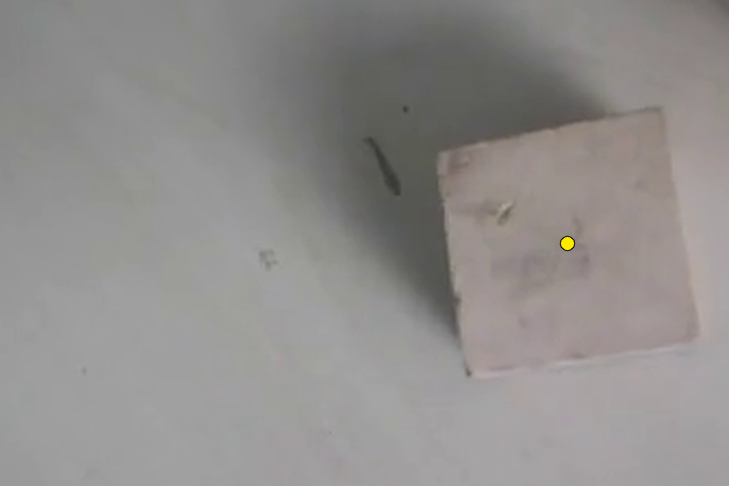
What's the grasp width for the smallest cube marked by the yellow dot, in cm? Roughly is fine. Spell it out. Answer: Four centimetres.
